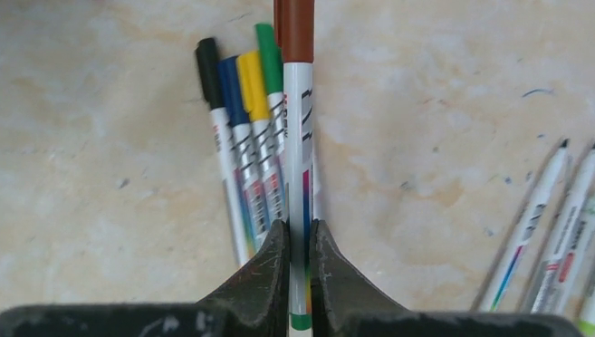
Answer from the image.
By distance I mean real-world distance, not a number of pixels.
Q1. Checking: how far is the spot at column 523, row 202 from the spot at column 453, row 66?
A1. 9.5 cm

Q2. How far away does the spot at column 450, row 286 sit from the point where this was shot?
A2. 23.3 cm

Q3. What's the spatial distance between the spot at column 119, row 114 and the spot at column 450, row 286?
A3. 22.4 cm

Q4. What is the depth value of the spot at column 453, row 66?
A4. 23.9 cm

Q5. Let me know whether the spot at column 119, row 114 is farther from the camera than 51 cm.
A5. no

Q6. Tell me the distance from the camera to the spot at column 523, row 202.
A6. 23.5 cm

